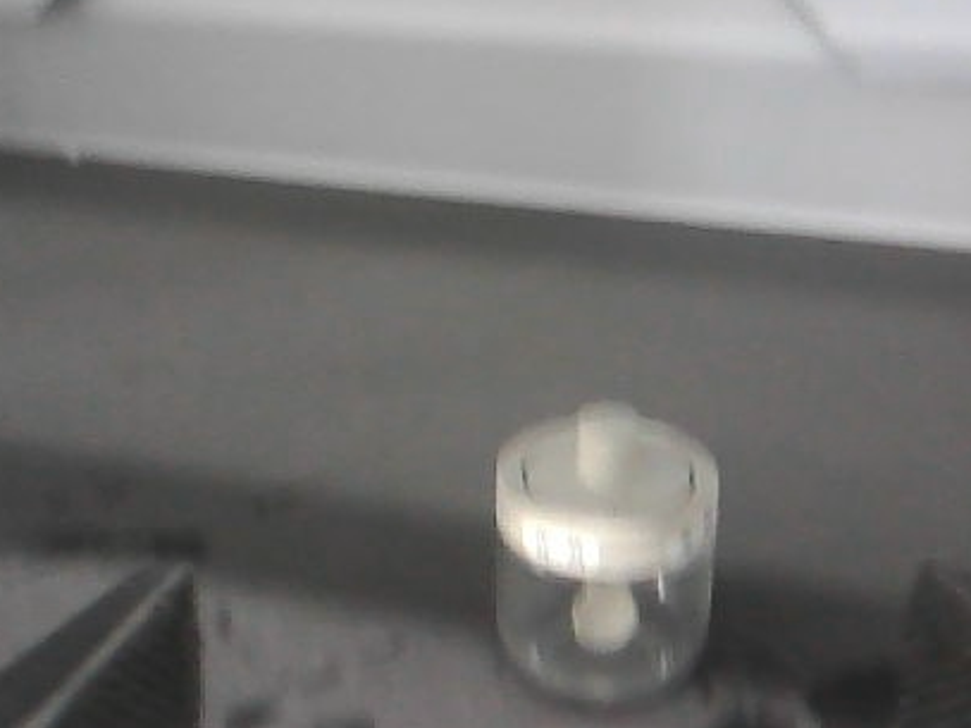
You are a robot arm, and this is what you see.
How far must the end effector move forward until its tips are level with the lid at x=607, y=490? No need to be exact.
26 centimeters.
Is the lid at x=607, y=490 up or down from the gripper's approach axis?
Down.
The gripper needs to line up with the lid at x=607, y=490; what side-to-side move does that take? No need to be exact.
2 centimeters to the right.
